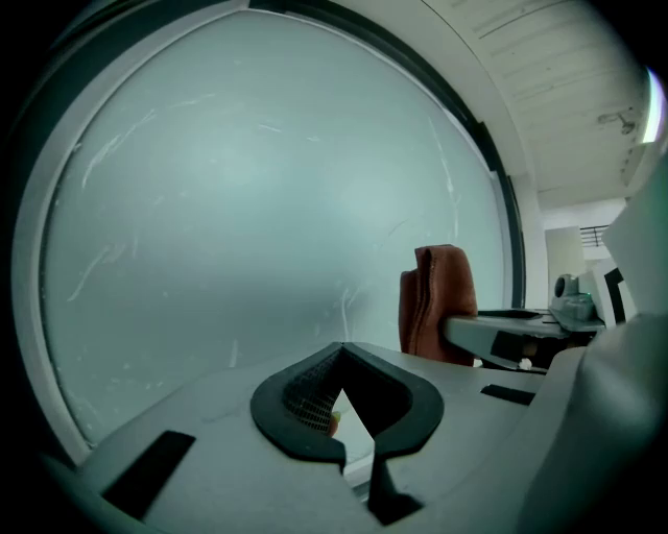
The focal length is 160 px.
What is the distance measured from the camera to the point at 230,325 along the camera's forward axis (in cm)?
13.7

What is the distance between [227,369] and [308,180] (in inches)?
9.26

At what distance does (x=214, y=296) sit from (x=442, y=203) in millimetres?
461

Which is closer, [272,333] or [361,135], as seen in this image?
[272,333]

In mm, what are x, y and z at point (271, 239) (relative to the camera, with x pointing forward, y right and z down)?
(159, -68, -29)

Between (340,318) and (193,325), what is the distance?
0.538 ft

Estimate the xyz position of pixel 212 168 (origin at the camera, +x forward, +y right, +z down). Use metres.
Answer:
(0.129, -0.135, -0.108)

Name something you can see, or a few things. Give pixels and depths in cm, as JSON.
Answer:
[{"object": "cloth", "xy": [435, 302], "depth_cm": 12.6}, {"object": "pane", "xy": [260, 209], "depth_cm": 15.4}]

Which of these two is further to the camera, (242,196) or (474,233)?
(474,233)

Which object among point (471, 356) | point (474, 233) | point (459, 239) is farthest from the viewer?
point (474, 233)

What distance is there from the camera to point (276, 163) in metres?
0.16

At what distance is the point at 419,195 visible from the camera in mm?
281

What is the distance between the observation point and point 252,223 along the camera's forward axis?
0.15 m

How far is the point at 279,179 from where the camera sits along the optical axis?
0.16 metres

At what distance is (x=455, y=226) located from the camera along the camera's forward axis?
353 millimetres

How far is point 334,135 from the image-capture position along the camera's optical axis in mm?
199

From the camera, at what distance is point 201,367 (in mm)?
118

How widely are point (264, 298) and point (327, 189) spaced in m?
0.15
